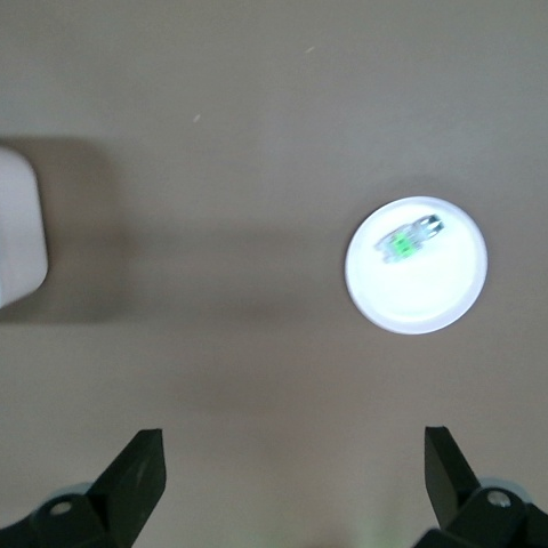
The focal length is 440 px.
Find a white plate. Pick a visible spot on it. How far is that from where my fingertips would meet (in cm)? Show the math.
Where the fingertips would meet: at (294, 436), depth ≈ 16.4 cm
White plate: at (413, 296), depth ≈ 60.9 cm
Ahead = object depth − fingertip depth = 60.9 − 16.4 = 44.5 cm
Right of the fingertips ≈ 13.5 cm
Down from the fingertips ≈ -3.2 cm
Distance = √(ahead² + right² + down²) = √(44.5² + 13.5² + (-3.2)²) = 46.6 cm
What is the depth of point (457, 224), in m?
0.582
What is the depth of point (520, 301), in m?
0.609
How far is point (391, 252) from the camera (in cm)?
57.8
